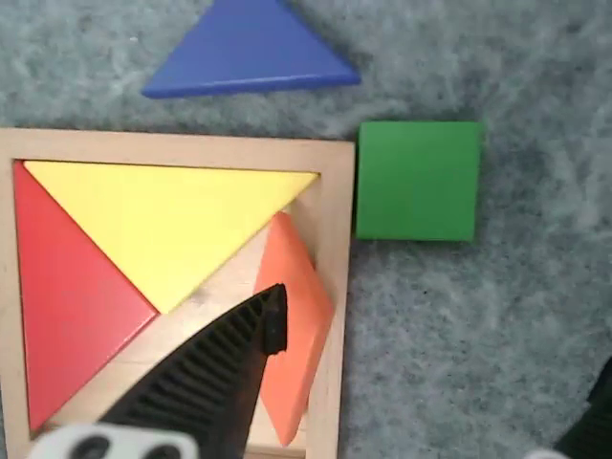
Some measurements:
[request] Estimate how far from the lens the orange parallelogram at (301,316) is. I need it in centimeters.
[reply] 13.8 cm.
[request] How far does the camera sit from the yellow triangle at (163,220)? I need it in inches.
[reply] 5.8 in.
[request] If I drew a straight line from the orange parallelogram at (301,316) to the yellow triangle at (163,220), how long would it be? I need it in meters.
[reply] 0.057 m.
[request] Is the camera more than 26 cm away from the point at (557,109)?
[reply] No.
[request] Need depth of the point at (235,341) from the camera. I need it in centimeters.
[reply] 10.3 cm.
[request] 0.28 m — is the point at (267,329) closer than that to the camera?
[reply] Yes.
